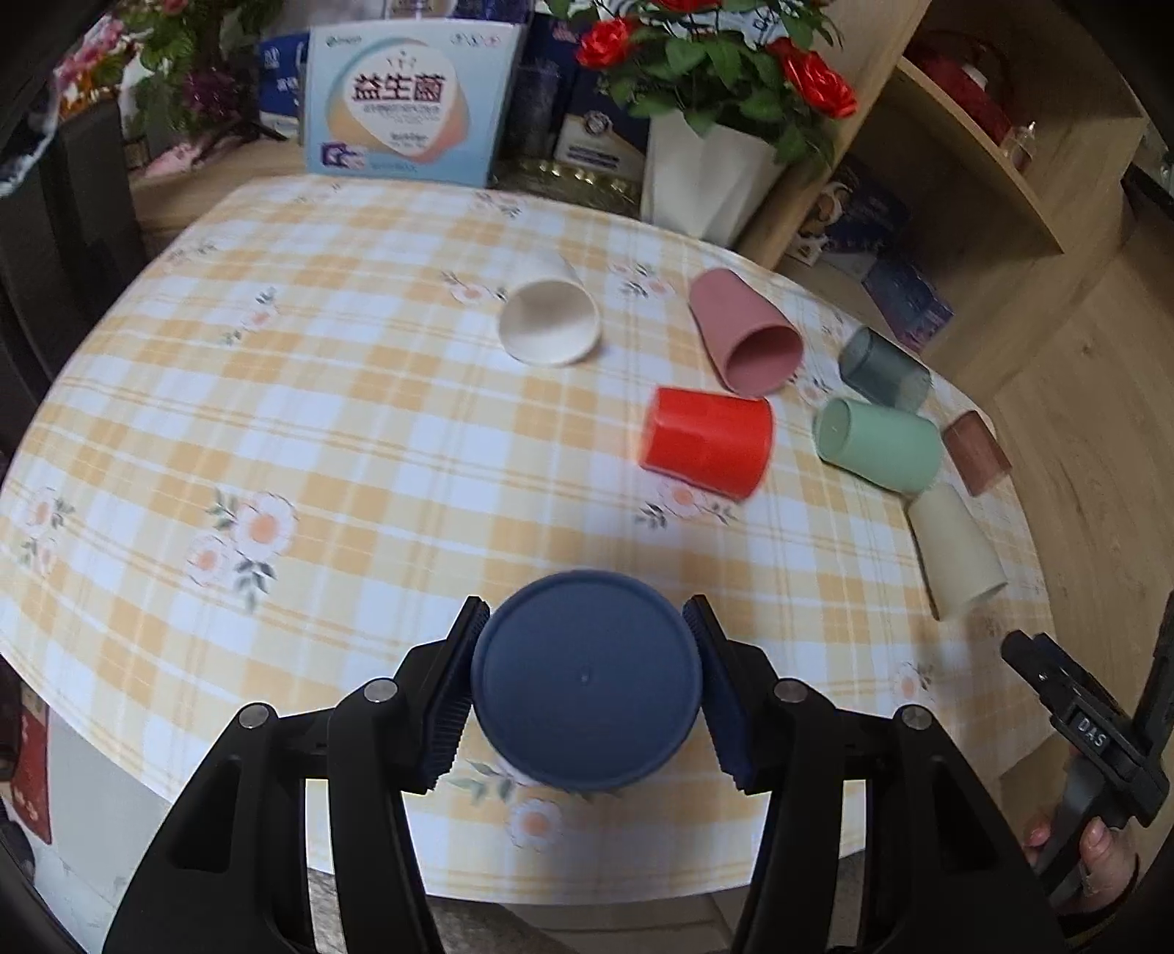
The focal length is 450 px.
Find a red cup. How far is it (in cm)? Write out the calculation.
Pixel: (703, 439)
Edge pixels: (643, 434), (770, 452)
Size in pixels = √((770 − 643)² + (452 − 434)²) = 128 px
Real size ≈ 7.1 cm
Distance = focal length × real size ÷ size in pixels = 450 × 7.1 ÷ 128 = 25.0 cm
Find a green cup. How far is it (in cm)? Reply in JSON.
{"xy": [894, 448], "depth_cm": 29.1}
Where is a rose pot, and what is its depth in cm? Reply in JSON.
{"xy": [703, 187], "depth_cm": 40.0}
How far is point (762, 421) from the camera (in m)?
0.23
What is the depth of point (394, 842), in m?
0.04
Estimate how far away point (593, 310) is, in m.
0.27
